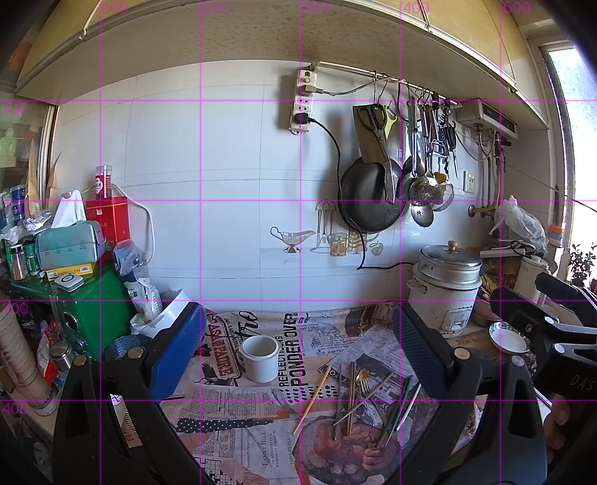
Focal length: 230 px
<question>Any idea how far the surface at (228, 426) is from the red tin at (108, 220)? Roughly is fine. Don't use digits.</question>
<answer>Six hundred twelve millimetres</answer>
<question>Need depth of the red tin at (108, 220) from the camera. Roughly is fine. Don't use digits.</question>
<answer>Four hundred eighty-eight millimetres</answer>
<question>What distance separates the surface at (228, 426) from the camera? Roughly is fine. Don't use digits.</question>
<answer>Three hundred thirty-five millimetres</answer>
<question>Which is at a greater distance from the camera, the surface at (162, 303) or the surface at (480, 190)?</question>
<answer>The surface at (480, 190)</answer>
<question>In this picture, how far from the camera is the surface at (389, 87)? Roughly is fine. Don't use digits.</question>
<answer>Six hundred twelve millimetres</answer>
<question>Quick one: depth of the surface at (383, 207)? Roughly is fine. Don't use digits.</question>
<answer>Six hundred thirty-five millimetres</answer>
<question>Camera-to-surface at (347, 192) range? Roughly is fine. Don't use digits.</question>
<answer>Six hundred fifteen millimetres</answer>
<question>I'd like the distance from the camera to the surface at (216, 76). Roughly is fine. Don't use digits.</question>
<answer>Five hundred twenty-nine millimetres</answer>
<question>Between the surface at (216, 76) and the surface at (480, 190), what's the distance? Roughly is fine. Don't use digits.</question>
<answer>One thousand one hundred twenty-two millimetres</answer>
